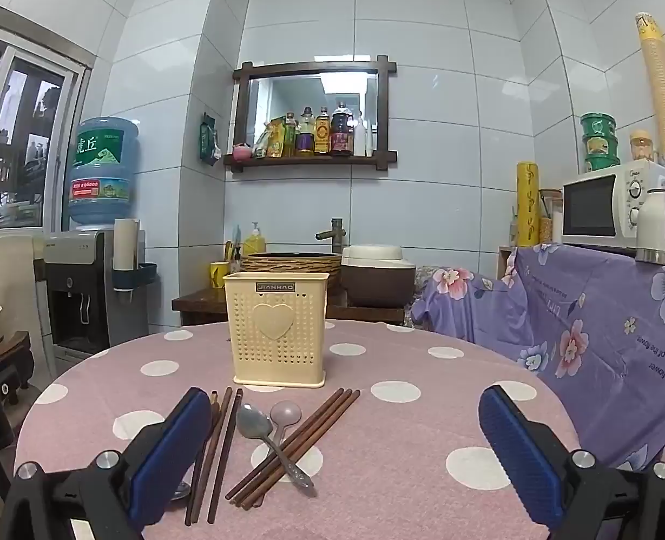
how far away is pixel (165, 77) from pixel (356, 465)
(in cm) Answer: 146.0 cm
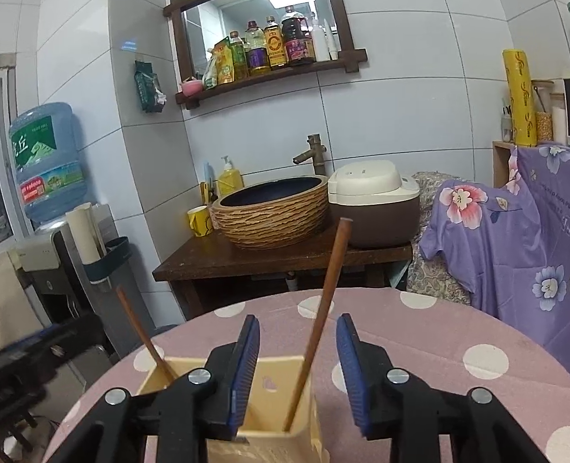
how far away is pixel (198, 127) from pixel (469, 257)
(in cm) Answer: 111.8 cm
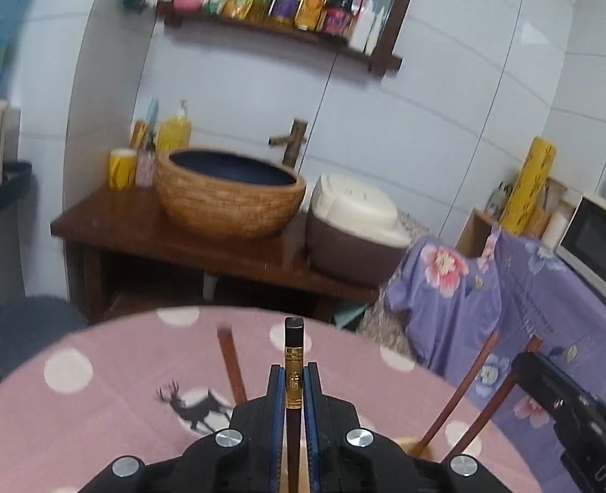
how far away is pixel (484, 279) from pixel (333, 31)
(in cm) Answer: 80.7 cm
